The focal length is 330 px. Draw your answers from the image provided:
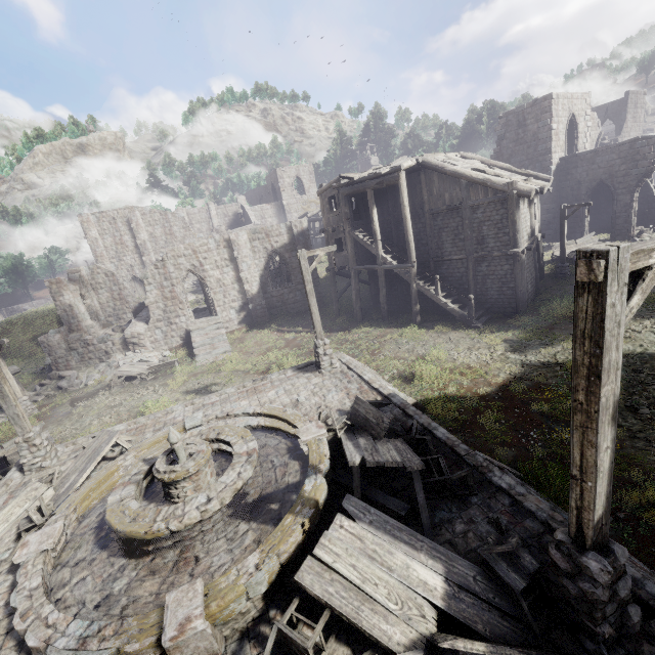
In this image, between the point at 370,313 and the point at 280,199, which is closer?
the point at 370,313

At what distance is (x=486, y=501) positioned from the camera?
620cm

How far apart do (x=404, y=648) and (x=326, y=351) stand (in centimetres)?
947

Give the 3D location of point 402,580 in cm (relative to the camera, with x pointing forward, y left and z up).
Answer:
(466, -107, -360)

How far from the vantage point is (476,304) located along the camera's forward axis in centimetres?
1970

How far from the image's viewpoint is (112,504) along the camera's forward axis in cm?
658

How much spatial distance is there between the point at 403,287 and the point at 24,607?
21830mm

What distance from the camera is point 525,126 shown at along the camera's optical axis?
87.0 feet

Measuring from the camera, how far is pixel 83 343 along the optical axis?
23.6 m

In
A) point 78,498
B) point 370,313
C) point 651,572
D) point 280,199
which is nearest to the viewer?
point 651,572

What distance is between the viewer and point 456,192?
18.7 m

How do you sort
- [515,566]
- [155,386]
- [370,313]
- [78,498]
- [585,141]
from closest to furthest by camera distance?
[515,566] < [78,498] < [155,386] < [370,313] < [585,141]

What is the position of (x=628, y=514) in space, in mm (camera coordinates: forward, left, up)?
(6957, -6403, -3968)

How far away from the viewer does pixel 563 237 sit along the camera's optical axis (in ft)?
66.3

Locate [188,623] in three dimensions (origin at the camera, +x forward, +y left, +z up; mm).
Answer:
(4430, 1876, -4007)

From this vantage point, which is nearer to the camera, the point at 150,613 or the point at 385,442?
the point at 150,613

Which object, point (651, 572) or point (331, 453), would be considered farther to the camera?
point (331, 453)

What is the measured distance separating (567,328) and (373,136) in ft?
236

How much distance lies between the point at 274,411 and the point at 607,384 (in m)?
7.75

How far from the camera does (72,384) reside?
2217 cm

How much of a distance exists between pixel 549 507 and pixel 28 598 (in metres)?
8.89

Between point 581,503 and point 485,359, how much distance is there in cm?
1159

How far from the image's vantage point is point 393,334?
1992 centimetres
